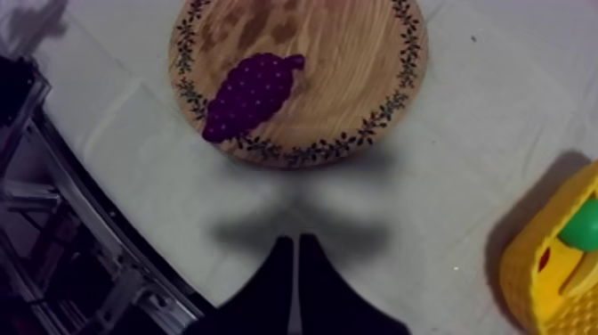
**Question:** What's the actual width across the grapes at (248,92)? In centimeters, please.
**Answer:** 6 centimeters

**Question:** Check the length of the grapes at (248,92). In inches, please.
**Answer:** 4 inches

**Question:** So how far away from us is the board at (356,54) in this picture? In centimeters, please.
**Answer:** 37 centimeters

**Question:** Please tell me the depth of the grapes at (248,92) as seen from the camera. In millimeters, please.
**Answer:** 333 millimeters

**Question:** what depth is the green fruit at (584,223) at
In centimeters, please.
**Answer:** 29 centimeters

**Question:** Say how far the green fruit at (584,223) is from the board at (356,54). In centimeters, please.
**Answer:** 33 centimeters

